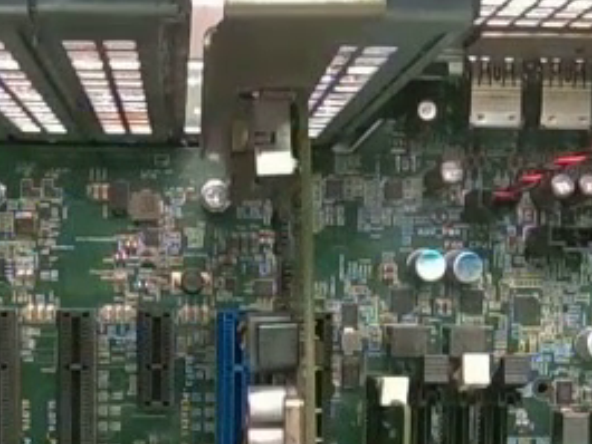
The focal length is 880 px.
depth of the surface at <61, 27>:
13 cm
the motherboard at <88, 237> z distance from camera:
23 cm
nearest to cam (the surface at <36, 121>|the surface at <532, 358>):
the surface at <36, 121>
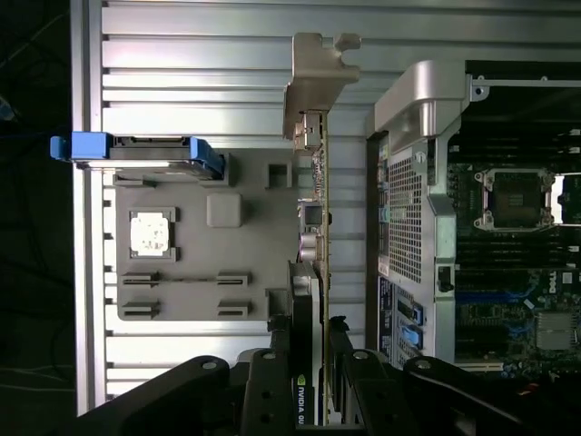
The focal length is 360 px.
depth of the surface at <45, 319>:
129 cm
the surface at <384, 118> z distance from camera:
35 cm
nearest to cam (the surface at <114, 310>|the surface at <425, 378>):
the surface at <425, 378>
